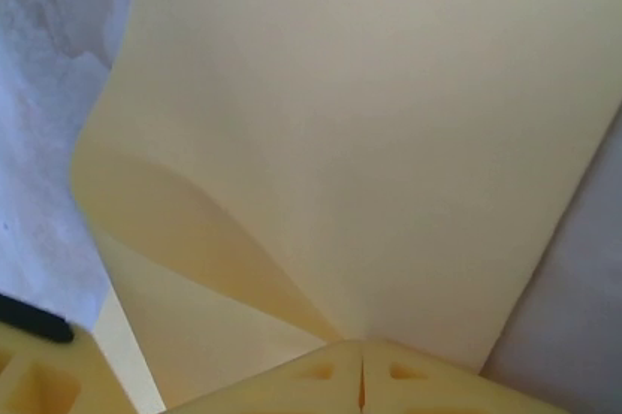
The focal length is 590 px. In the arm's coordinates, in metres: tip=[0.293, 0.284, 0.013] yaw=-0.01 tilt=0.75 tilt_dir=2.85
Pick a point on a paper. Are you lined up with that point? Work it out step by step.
Paper: at (405, 36)
Going straight down, the gripper lands at: (375, 362)
Offset right in the picture: about 0.007 m
Offset up in the picture: about 0.053 m
Picture right, in the arm's axes = (cos(yaw), sin(yaw)) = (cos(-0.01), sin(-0.01)) = (1.000, -0.010)
Picture up, in the arm's axes = (-sin(yaw), cos(yaw)) = (0.010, 1.000)
Move = offset right * picture right + offset up * picture up = 0.007 * (1.000, -0.010) + 0.053 * (0.010, 1.000) = (0.008, 0.053) m
New position = tip + move = (0.293, 0.284) + (0.008, 0.053) = (0.301, 0.337) m
Distance to move = sqrt(0.008^2 + 0.053^2) = 0.054 m
Lined up (within 0.02 m)? 0.054 >= 0.02, so no
